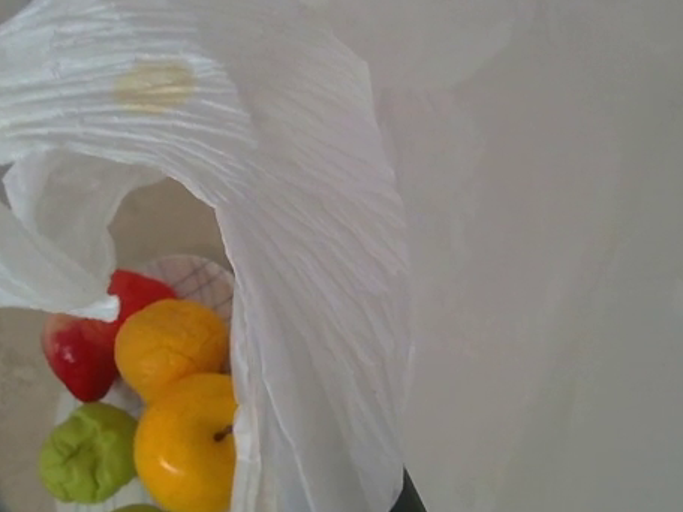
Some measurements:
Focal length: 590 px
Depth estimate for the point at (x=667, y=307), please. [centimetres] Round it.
26 cm.
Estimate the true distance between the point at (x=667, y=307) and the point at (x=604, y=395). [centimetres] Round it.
5 cm.
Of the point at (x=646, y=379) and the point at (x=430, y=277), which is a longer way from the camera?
The point at (x=430, y=277).
